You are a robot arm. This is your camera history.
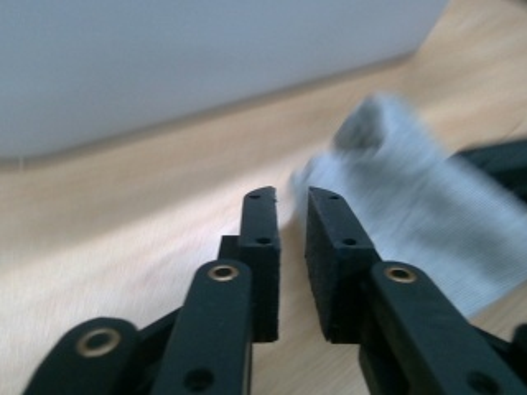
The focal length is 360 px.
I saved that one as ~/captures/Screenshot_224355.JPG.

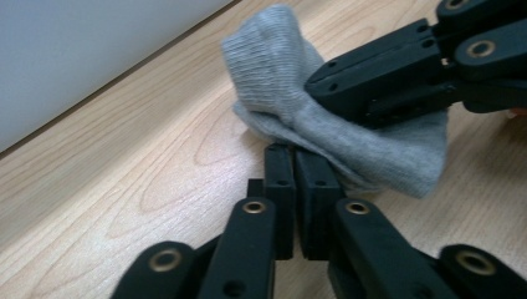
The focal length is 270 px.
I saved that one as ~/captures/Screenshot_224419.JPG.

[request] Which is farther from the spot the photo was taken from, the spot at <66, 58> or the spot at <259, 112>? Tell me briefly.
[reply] The spot at <66, 58> is further away.
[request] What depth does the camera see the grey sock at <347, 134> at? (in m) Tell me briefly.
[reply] Looks like 0.083 m.
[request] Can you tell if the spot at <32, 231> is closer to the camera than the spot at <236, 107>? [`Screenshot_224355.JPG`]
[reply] Yes
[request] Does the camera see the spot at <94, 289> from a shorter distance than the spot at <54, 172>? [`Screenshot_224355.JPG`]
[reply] Yes
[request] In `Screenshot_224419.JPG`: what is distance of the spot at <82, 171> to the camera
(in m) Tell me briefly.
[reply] Its depth is about 0.123 m.
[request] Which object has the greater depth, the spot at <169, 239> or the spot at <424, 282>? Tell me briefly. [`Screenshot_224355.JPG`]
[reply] My answer is the spot at <169, 239>.
